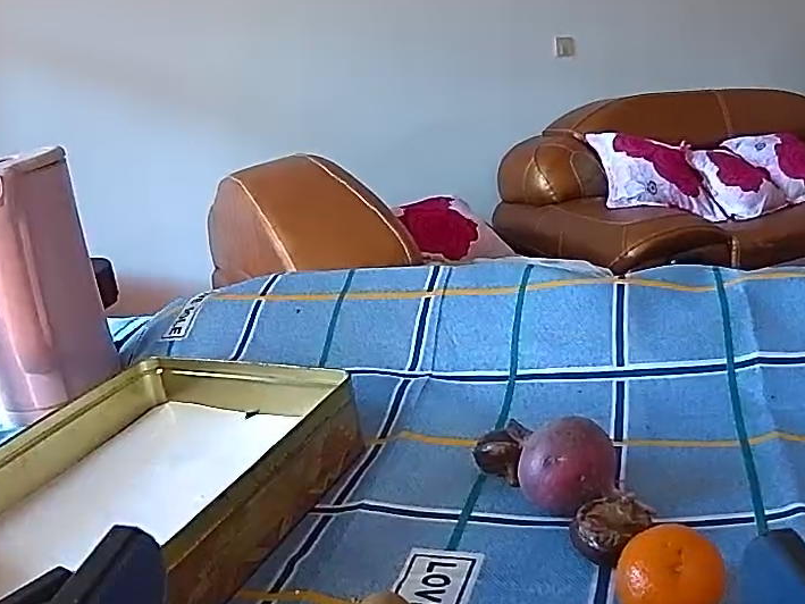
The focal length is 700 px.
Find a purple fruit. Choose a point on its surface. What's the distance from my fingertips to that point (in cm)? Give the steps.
Where the fingertips would meet: pixel (456, 524), depth ≈ 12.9 cm
Purple fruit: pixel (570, 460), depth ≈ 33.7 cm
Forward = object depth − fingertip depth = 33.7 − 12.9 = 20.8 cm
Right of the fingertips ≈ 5.8 cm
Down from the fingertips ≈ 2.7 cm
Distance = √(forward² + right² + down²) = √(20.8² + 5.8² + 2.7²) = 21.8 cm
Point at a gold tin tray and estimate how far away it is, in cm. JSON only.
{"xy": [224, 542], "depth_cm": 31.5}
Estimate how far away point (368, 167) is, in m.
2.726
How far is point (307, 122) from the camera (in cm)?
258.3
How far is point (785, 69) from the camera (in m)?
3.377
